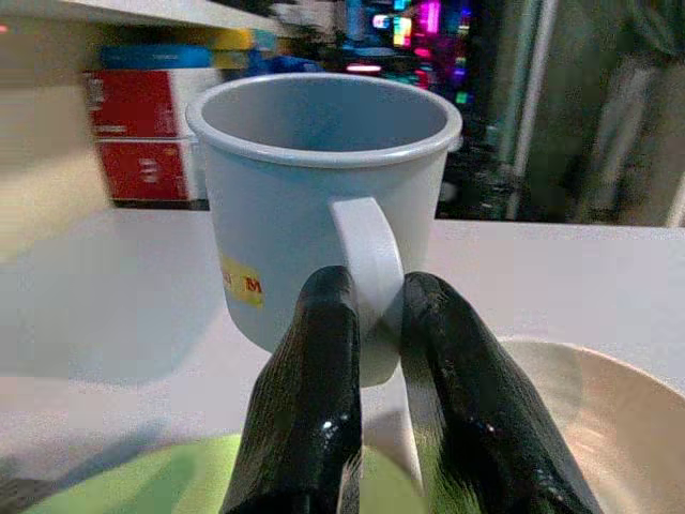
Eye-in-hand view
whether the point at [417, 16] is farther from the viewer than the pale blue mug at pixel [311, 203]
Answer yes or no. yes
